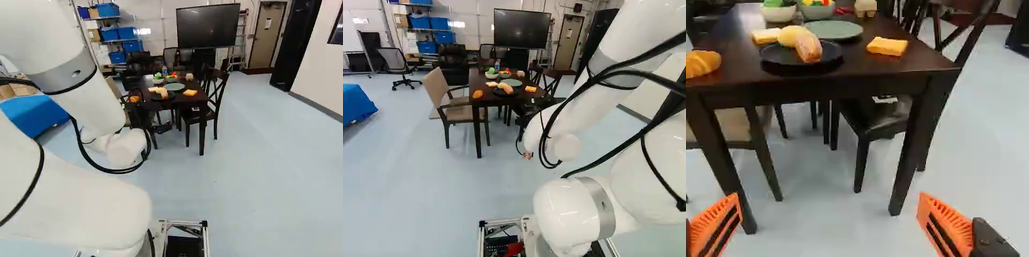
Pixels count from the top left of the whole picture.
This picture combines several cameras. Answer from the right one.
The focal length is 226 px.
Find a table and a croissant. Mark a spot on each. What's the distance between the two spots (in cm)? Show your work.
Table: pixel (754, 91), depth ≈ 58.8 cm
Croissant: pixel (698, 64), depth ≈ 57.0 cm
Gap in the image plane ≈ 15.0 cm
Depth gap = 58.8 - 57.0 = 1.8 cm
Straight-line distance = √(gap in the image plane² + depth gap²) = √(15.0² + 1.8²) = 15.1 cm
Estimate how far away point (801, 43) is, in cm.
63.7
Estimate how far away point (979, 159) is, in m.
1.430
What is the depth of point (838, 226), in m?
1.085
